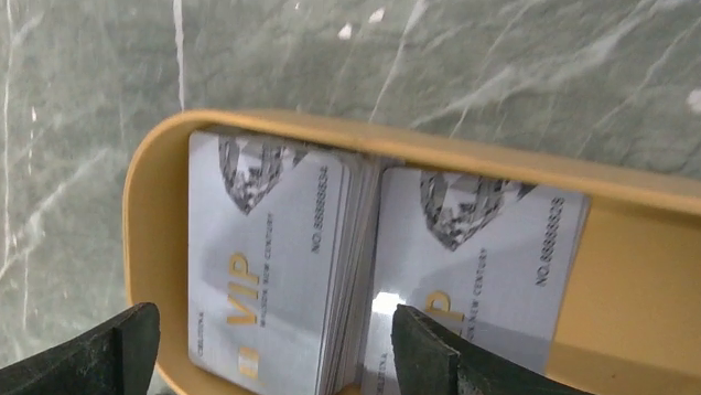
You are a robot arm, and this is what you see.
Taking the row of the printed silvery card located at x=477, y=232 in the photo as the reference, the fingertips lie below it.
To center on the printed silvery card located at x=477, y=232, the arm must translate right.
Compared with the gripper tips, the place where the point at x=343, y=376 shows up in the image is lower.
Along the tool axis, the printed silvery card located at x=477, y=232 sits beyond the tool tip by 12 mm.
